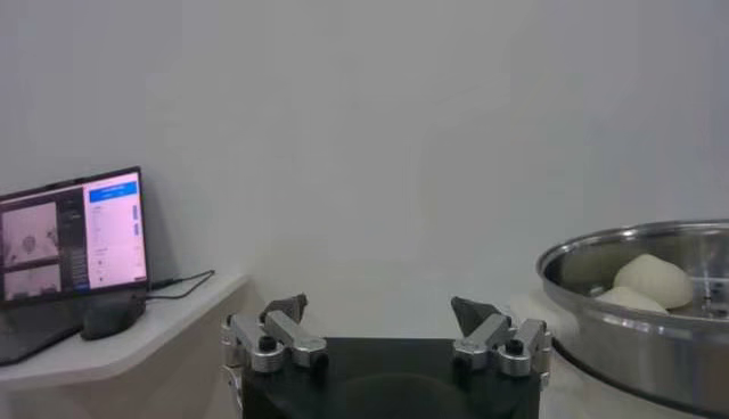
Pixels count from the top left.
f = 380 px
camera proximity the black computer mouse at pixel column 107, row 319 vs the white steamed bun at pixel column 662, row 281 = white steamed bun
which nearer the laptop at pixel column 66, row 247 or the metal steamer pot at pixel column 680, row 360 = metal steamer pot
